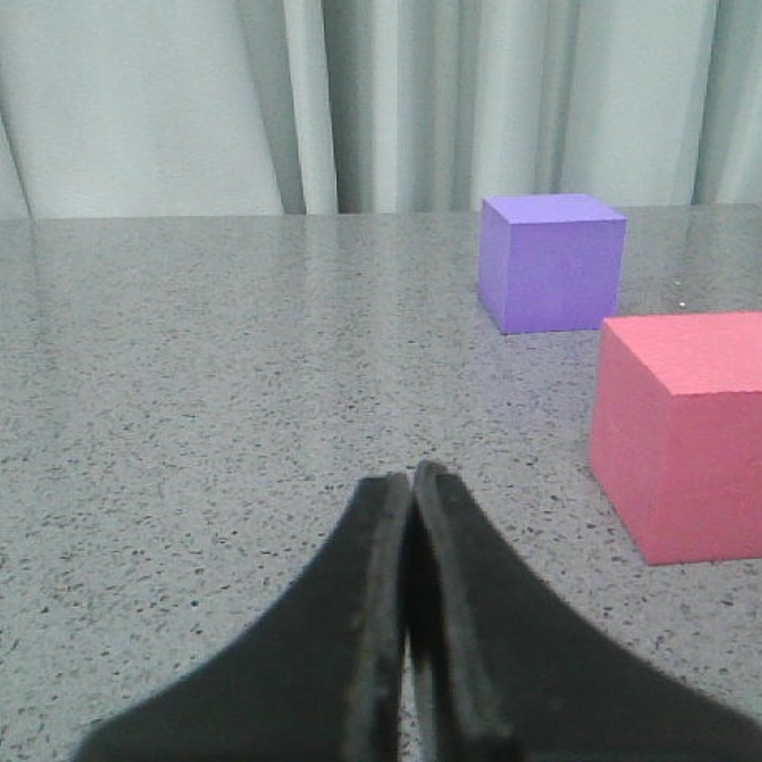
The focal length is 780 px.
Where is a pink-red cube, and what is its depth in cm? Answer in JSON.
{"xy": [726, 432], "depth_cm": 22.3}
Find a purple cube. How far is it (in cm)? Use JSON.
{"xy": [550, 269], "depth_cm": 39.6}
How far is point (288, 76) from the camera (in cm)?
61.8
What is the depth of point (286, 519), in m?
0.259
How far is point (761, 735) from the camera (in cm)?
5.8
